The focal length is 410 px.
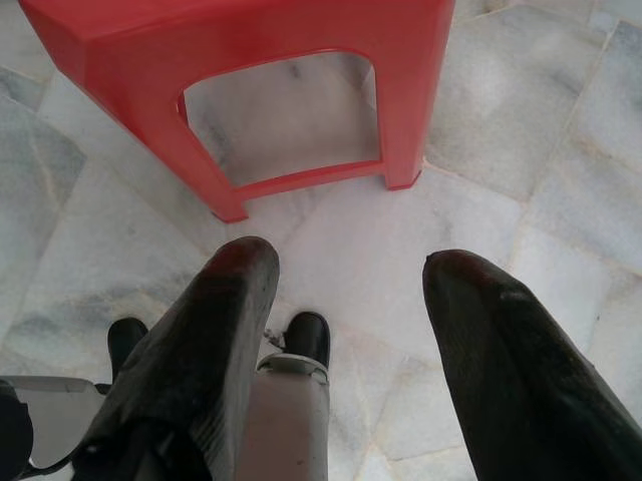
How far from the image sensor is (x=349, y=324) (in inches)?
24.76

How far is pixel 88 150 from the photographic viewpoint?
0.691 meters

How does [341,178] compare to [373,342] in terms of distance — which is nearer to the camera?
[341,178]

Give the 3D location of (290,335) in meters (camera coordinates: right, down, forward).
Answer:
(-0.042, 0.151, 0.617)

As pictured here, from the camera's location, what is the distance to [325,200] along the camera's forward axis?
2.123 ft

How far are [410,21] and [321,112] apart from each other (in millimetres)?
418

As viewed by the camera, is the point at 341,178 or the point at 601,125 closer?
the point at 341,178

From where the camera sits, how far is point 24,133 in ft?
2.316

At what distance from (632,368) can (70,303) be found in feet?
2.923

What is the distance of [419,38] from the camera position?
0.268m

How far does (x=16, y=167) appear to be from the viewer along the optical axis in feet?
2.303

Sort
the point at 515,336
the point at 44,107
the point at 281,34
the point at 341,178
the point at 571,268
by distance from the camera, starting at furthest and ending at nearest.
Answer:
the point at 44,107 → the point at 571,268 → the point at 341,178 → the point at 281,34 → the point at 515,336

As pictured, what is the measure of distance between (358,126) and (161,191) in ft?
1.132

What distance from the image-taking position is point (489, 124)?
642 millimetres

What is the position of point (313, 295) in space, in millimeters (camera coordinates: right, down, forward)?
(-7, 92, 637)

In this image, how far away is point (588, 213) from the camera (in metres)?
0.619

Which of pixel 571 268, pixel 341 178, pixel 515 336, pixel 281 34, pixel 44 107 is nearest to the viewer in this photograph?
pixel 515 336

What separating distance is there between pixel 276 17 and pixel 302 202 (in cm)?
42.8

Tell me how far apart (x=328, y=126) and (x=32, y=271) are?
55.7cm

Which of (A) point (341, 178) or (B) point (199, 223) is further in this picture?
(B) point (199, 223)

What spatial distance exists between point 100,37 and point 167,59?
36mm

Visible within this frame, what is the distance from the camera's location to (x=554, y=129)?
63.4 centimetres

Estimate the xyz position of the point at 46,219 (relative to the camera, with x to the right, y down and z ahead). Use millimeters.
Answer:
(-465, -29, 688)
